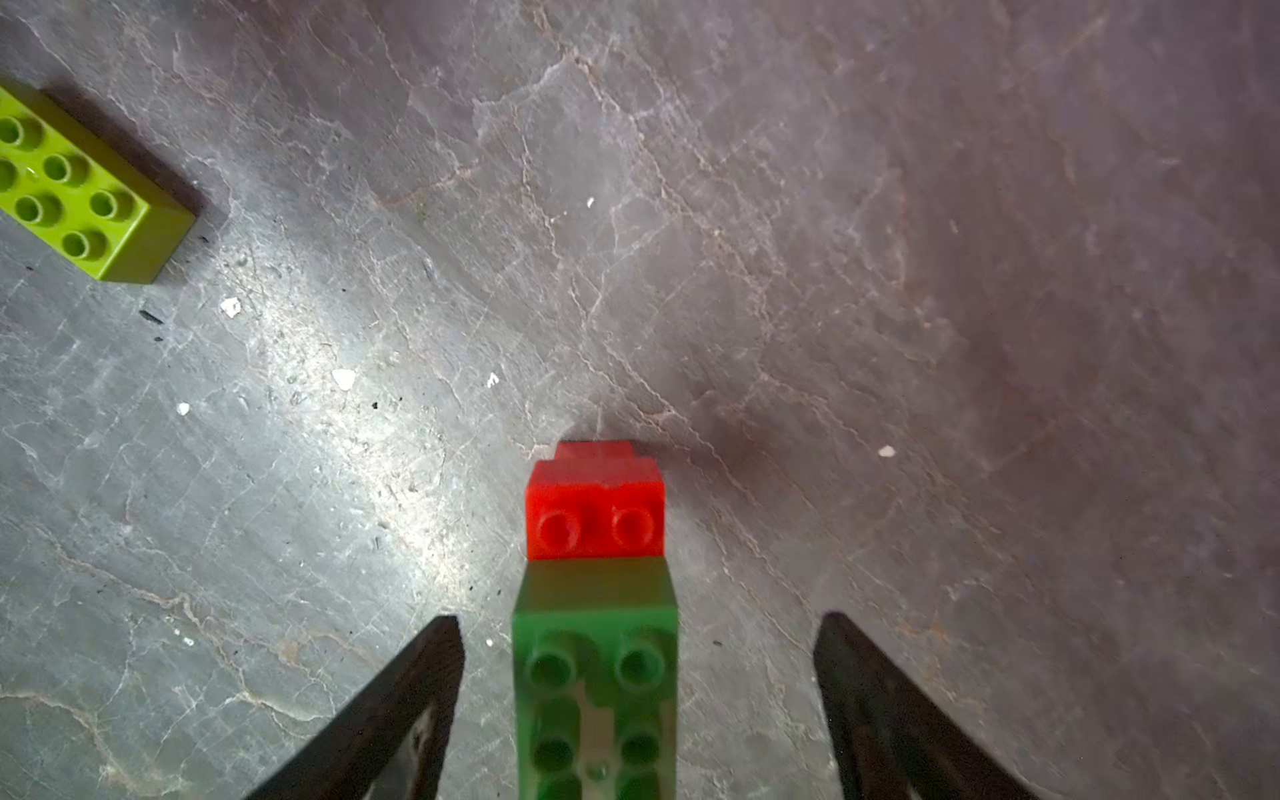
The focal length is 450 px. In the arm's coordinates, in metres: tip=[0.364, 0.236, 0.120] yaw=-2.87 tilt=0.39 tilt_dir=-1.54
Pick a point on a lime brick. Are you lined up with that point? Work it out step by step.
Lime brick: pixel (593, 618)
Going straight down, the gripper lands at: (636, 647)
Error right in the image ~ -0.008 m
Error up in the image ~ 0.012 m
Image right, in the arm's axes = (cos(yaw), sin(yaw)) = (cos(-2.87), sin(-2.87)) = (-0.963, -0.268)
Image up, in the arm's axes = (-sin(yaw), cos(yaw)) = (0.268, -0.963)
Move = error right * image right + error up * image up = -0.008 * (-0.963, -0.268) + 0.012 * (0.268, -0.963) = (0.011, -0.009) m
Goal = tip + move = (0.364, 0.236) + (0.011, -0.009) = (0.375, 0.227) m
Length of the move = sqrt(0.011**2 + (-0.009)**2) = 0.014 m
Lined up (within 0.02 m)? 0.014 < 0.02, so yes
